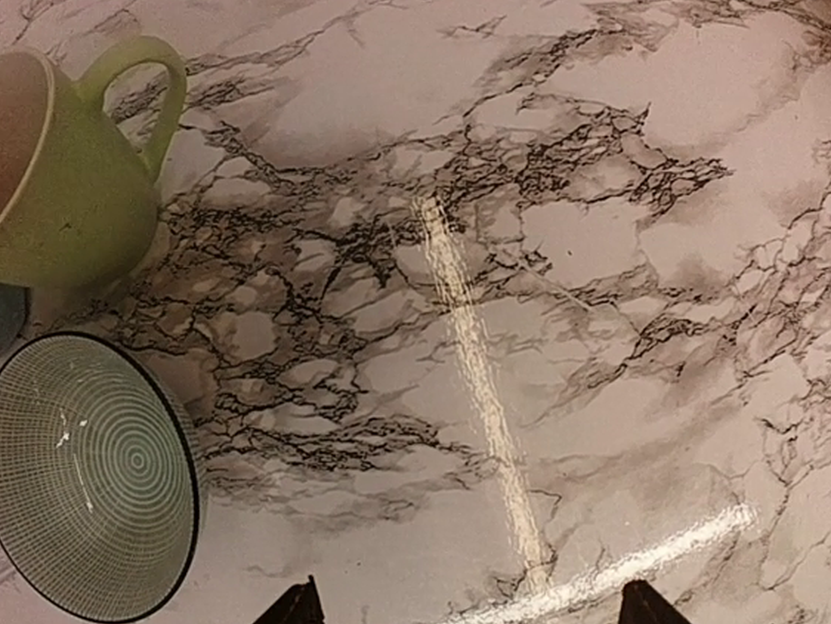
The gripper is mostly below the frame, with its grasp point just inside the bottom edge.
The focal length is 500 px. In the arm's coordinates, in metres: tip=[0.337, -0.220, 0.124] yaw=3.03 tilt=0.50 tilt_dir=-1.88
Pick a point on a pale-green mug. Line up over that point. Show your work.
Pale-green mug: at (56, 170)
Where the gripper would land: (442, 491)
Error right in the picture ≈ -0.124 m
Error up in the picture ≈ 0.113 m
Picture right, in the arm's axes = (cos(yaw), sin(yaw)) = (cos(3.03), sin(3.03)) = (-0.994, 0.111)
Picture up, in the arm's axes = (-sin(yaw), cos(yaw)) = (-0.111, -0.994)
Move = error right * picture right + error up * picture up = -0.124 * (-0.994, 0.111) + 0.113 * (-0.111, -0.994) = (0.111, -0.126) m
Target = tip + move = (0.337, -0.220) + (0.111, -0.126) = (0.448, -0.346) m
Distance to move = sqrt(0.111^2 + (-0.126)^2) = 0.168 m
Lined up before moving (within 0.02 m)? 0.168 >= 0.02, so no
